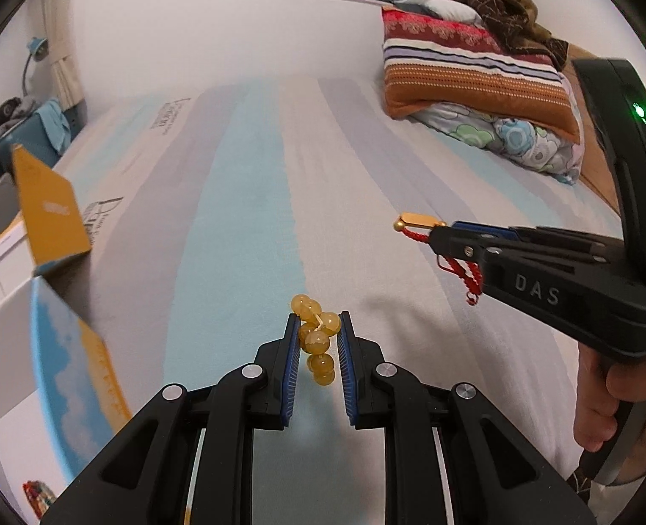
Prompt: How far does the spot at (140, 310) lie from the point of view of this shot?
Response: Its depth is about 22.9 cm.

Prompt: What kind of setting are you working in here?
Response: I'm working over a bed with a striped sheet, with pillows at the far end.

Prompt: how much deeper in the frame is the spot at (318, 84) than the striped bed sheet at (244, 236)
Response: About 48.7 cm.

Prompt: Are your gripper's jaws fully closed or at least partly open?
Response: Partly open

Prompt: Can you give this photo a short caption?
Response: Gripper holding beads above a striped bed

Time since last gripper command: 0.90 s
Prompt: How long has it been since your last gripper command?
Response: It has been 0.90 s since my last gripper command.

